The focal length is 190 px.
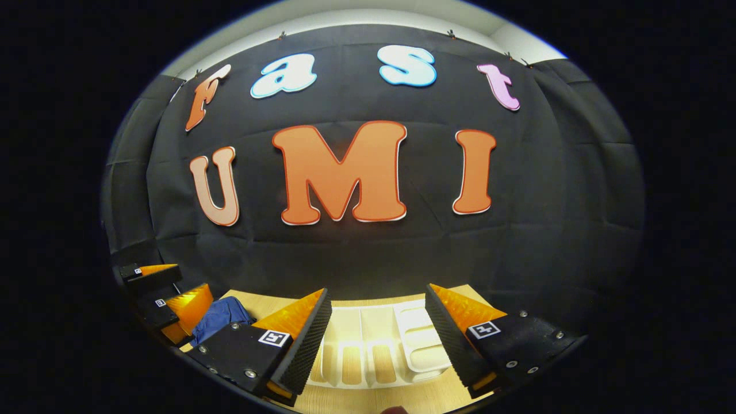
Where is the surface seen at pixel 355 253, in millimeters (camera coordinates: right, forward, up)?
(-44, 541, -140)

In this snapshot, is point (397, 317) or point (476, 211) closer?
point (397, 317)

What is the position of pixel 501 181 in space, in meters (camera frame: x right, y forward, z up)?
(0.429, 0.482, 0.113)

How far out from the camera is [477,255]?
0.569 m

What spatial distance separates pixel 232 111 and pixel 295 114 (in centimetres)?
25.9

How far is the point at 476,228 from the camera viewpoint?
53.0 cm

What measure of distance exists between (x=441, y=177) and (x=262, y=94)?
2.016 ft

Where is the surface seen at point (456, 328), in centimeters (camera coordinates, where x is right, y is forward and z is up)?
(4.7, 7.3, -7.2)

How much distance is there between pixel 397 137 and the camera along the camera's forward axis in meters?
0.428

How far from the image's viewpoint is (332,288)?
593mm

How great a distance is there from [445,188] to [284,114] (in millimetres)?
511

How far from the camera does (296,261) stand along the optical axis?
21.48 inches

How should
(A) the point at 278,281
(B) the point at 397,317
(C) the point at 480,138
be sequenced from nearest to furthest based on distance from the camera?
(B) the point at 397,317, (C) the point at 480,138, (A) the point at 278,281

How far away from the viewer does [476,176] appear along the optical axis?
470mm

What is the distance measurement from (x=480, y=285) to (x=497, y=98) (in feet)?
2.743

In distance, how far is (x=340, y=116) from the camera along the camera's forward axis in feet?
1.353

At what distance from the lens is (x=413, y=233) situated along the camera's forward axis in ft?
1.722

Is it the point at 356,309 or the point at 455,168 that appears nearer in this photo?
the point at 356,309

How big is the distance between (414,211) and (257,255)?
541 mm

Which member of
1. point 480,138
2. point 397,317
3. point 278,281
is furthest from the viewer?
point 278,281

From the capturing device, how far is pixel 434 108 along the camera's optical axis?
413 mm

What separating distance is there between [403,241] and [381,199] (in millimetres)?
164

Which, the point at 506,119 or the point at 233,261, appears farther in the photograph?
the point at 233,261
